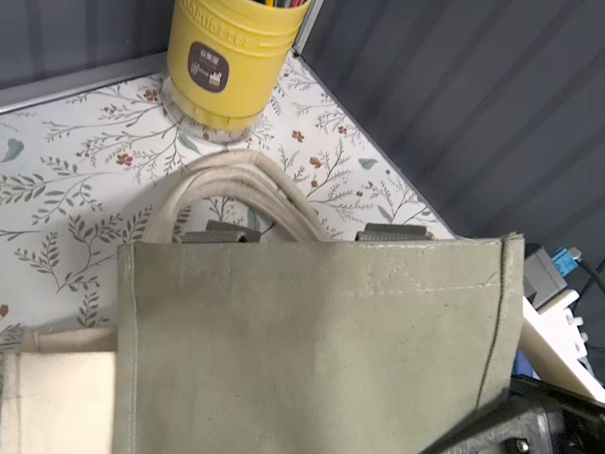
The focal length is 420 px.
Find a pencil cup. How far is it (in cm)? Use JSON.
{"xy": [230, 36], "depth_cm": 34.5}
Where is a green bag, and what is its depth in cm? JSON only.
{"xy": [305, 360], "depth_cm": 23.3}
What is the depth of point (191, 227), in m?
0.403
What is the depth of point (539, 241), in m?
0.546
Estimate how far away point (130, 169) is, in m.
0.403
